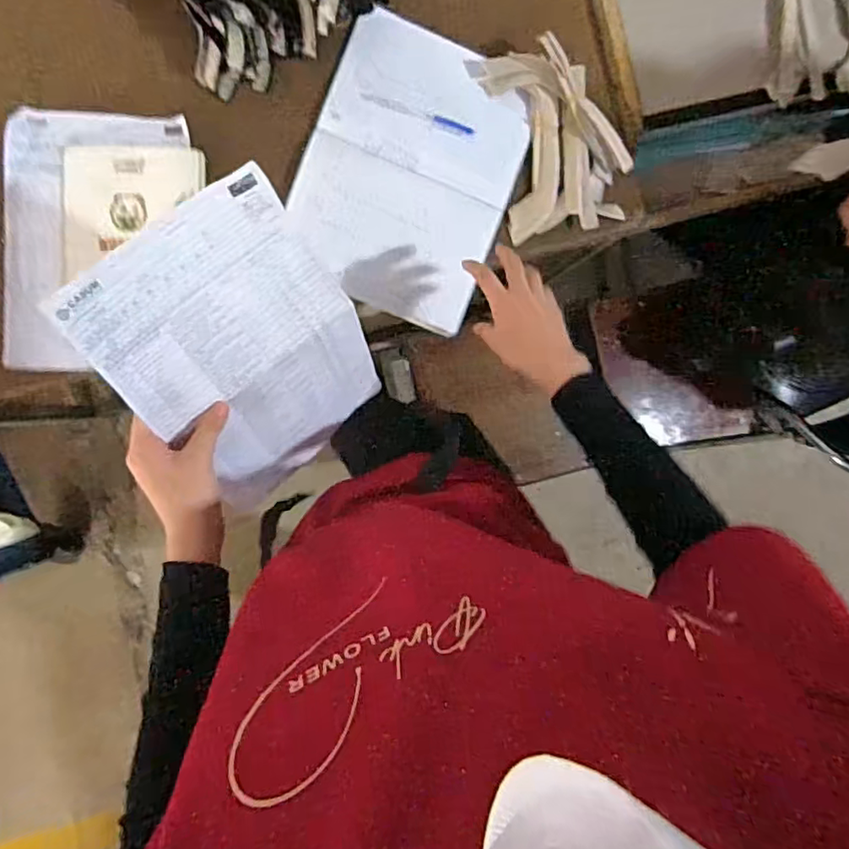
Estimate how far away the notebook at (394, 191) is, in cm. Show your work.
Edge pixels: (458, 44), (357, 301)
True size ~ 33.8 cm
Size in pixels = sqrt((458 - 357)**2 + (301 - 44)**2) = 276 px
Focal length ~ 590 px
Depth = focal length * true size / size in pixels = 590 * 33.8 / 276 = 72.3 cm
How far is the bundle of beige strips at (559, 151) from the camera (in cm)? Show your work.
Edge pixels: (544, 32), (593, 230)
True size ~ 25.3 cm
Size in pixels = sqrt((593 - 544)**2 + (230 - 32)**2) = 204 px
Depth = focal length * true size / size in pixels = 590 * 25.3 / 204 = 73.2 cm
